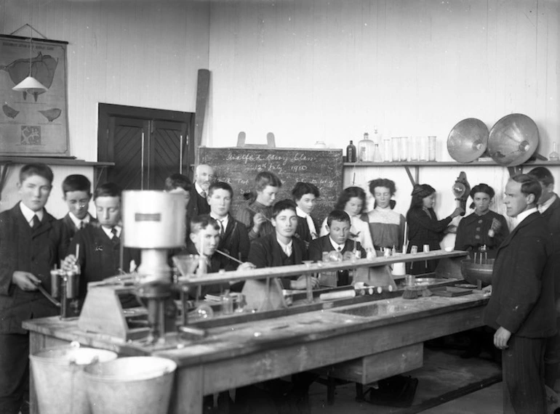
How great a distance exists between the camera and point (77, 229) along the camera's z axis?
415cm

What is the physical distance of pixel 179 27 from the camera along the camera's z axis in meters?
8.91

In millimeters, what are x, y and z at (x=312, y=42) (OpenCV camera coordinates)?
(400, -2035, 8711)

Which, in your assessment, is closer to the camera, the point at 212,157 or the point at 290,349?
the point at 290,349

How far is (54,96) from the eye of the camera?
746cm

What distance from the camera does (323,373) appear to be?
4.10m

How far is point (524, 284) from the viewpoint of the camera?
159 inches

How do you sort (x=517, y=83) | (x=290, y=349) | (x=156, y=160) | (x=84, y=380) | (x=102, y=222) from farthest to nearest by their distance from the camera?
1. (x=156, y=160)
2. (x=517, y=83)
3. (x=102, y=222)
4. (x=290, y=349)
5. (x=84, y=380)

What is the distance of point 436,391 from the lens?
5422mm

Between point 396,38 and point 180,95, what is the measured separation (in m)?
2.77

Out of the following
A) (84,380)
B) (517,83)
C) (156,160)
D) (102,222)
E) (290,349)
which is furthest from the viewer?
(156,160)

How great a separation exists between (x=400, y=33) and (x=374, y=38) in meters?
0.34

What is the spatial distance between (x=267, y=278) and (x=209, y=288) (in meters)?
0.68

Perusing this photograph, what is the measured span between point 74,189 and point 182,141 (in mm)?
4446

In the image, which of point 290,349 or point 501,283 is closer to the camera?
point 290,349

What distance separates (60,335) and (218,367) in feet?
2.76

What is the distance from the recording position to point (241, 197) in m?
8.22

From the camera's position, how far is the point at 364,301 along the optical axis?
180 inches

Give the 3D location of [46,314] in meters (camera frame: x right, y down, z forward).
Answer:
(-1.32, 0.61, 3.99)

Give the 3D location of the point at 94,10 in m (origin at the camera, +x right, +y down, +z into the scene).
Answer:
(-2.09, -2.21, 7.93)

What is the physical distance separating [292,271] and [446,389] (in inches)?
86.7

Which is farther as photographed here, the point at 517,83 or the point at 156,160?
the point at 156,160

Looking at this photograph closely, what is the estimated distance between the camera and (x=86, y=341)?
3301 mm
